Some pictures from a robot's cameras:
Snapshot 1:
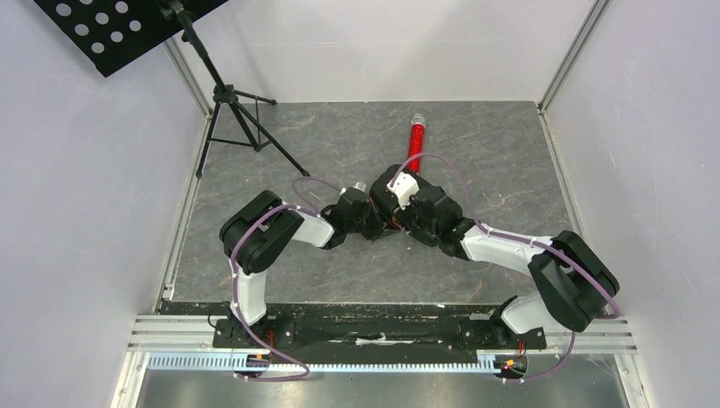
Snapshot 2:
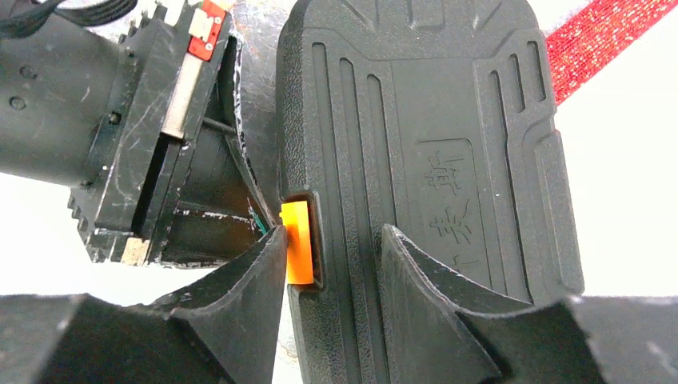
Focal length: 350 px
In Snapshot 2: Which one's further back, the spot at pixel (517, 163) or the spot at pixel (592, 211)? The spot at pixel (592, 211)
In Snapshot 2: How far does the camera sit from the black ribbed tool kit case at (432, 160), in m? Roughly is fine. 0.16 m
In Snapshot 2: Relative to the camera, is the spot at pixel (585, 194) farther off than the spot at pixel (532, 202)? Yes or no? Yes
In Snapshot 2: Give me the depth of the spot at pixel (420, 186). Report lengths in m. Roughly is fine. 0.16 m
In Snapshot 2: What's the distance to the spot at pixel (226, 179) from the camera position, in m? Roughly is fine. 0.15 m
